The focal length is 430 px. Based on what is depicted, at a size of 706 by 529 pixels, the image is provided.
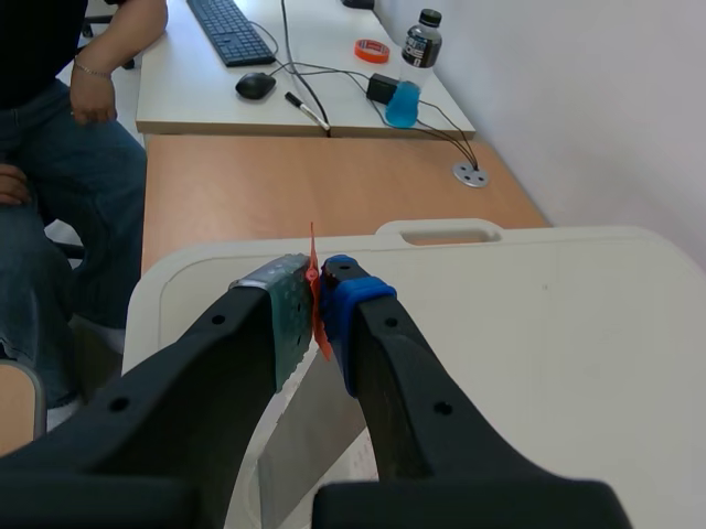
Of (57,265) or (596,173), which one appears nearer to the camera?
(596,173)

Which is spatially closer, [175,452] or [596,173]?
[175,452]

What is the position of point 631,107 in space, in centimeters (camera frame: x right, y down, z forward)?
(40.5, -23.1, 63.5)

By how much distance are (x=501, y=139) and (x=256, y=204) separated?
543 millimetres

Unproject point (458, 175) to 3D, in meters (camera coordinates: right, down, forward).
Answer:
(0.194, -0.170, 0.847)

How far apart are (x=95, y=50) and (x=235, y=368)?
96.2cm

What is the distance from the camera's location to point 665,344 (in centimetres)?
36.5

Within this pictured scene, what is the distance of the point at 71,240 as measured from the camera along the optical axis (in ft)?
3.818

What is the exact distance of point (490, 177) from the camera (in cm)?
86.7

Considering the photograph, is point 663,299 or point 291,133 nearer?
point 663,299

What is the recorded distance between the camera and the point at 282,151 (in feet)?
2.595

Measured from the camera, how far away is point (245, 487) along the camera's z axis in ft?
0.775

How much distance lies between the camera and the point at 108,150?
928 mm

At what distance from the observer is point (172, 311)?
298 millimetres

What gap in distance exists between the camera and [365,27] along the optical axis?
1.201 m

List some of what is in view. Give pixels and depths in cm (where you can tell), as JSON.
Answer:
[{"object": "orange handle", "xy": [314, 290], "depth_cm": 12.6}, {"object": "keyboard", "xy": [232, 30], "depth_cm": 100.3}, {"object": "plate", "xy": [312, 428]}, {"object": "person", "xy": [61, 98], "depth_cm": 87.1}]

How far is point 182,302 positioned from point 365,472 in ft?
0.549

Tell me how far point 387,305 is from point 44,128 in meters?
1.043
